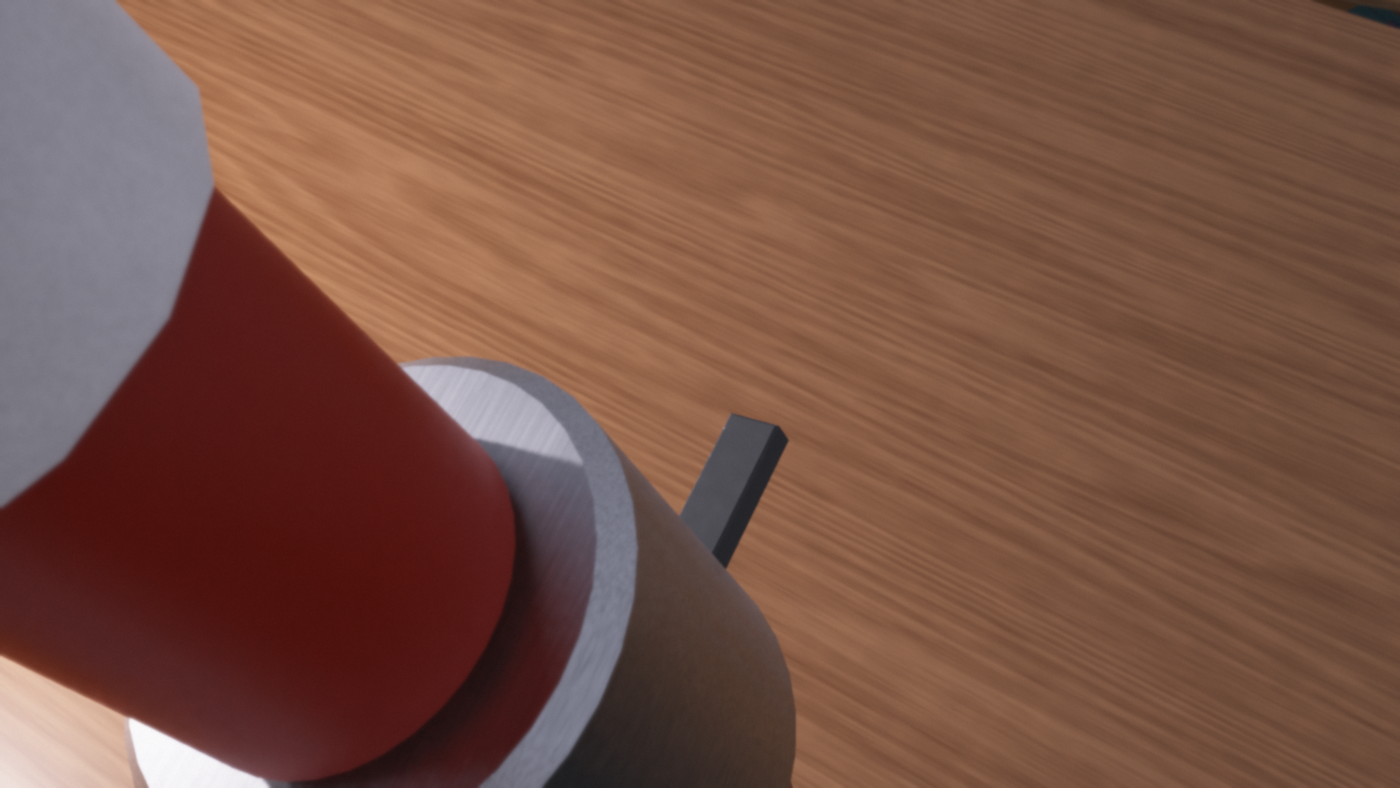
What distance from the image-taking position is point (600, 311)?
60.0 centimetres

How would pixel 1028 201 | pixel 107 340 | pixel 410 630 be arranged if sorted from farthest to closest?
pixel 1028 201 → pixel 410 630 → pixel 107 340

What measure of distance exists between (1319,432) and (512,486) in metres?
0.454

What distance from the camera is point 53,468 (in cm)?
11.4

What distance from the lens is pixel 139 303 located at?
0.109 m

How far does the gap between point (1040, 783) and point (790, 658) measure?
90 millimetres

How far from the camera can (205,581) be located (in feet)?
0.424

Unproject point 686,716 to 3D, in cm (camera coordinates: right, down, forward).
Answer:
(-0.2, 3.9, 17.7)

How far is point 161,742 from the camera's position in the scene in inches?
6.88

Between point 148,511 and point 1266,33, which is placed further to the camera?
point 1266,33

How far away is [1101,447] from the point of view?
0.550 meters

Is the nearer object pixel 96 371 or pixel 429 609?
pixel 96 371

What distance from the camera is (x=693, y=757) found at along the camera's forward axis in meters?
0.180

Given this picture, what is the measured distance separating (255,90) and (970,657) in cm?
42.6

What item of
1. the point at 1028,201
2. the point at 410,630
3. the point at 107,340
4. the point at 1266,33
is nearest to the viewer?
the point at 107,340

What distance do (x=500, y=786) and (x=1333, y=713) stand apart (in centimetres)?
40.3

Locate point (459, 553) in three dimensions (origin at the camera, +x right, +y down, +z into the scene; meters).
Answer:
(-0.025, 0.017, 0.155)

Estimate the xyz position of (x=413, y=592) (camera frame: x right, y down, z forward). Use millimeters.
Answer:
(-29, 20, 149)

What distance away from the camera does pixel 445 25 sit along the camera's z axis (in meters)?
0.718

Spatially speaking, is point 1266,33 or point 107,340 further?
point 1266,33

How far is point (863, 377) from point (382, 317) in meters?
0.197

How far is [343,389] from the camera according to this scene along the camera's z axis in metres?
0.139

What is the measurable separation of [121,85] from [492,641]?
0.077 m
